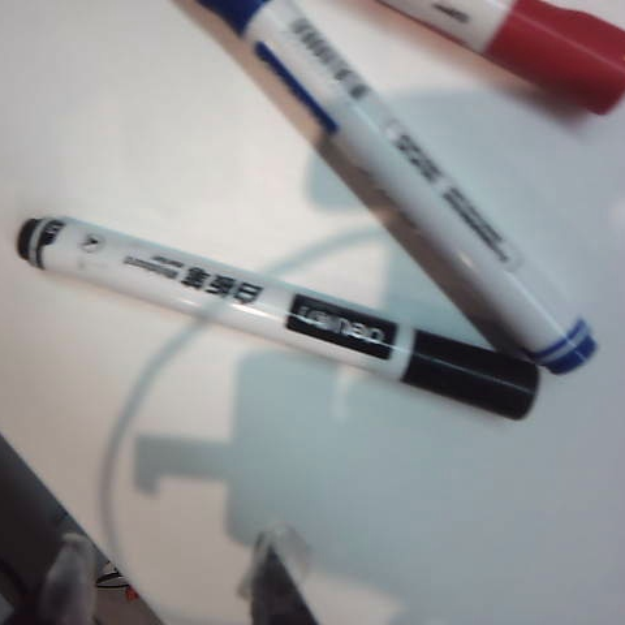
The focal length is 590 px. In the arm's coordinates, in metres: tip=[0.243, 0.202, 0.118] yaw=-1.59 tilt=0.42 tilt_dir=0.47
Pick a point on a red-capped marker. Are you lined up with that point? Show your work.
Red-capped marker: at (570, 52)
Spot straight below the gripper: (262, 387)
Error right in the image: about 0.068 m
Error up in the image: about 0.087 m
Image right, in the arm's axes = (cos(yaw), sin(yaw)) = (cos(-1.59), sin(-1.59)) = (-0.019, -1.000)
Image up, in the arm's axes = (-sin(yaw), cos(yaw)) = (1.000, -0.019)
Move = error right * image right + error up * image up = 0.068 * (-0.019, -1.000) + 0.087 * (1.000, -0.019) = (0.086, -0.070) m
Goal = tip + move = (0.243, 0.202) + (0.086, -0.070) = (0.329, 0.132) m
Distance to move = sqrt(0.086^2 + (-0.070)^2) = 0.111 m
Lined up (within 0.02 m)? 0.111 >= 0.02, so no
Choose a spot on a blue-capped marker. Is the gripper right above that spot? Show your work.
Blue-capped marker: at (354, 116)
Spot straight below the gripper: (262, 387)
Error right in the image: about 0.023 m
Error up in the image: about 0.074 m
Image right, in the arm's axes = (cos(yaw), sin(yaw)) = (cos(-1.59), sin(-1.59)) = (-0.019, -1.000)
Image up, in the arm's axes = (-sin(yaw), cos(yaw)) = (1.000, -0.019)
Move = error right * image right + error up * image up = 0.023 * (-0.019, -1.000) + 0.074 * (1.000, -0.019) = (0.074, -0.024) m
Goal = tip + move = (0.243, 0.202) + (0.074, -0.024) = (0.317, 0.178) m
Distance to move = sqrt(0.074^2 + (-0.024)^2) = 0.078 m
Lined up (within 0.02 m)? 0.078 >= 0.02, so no
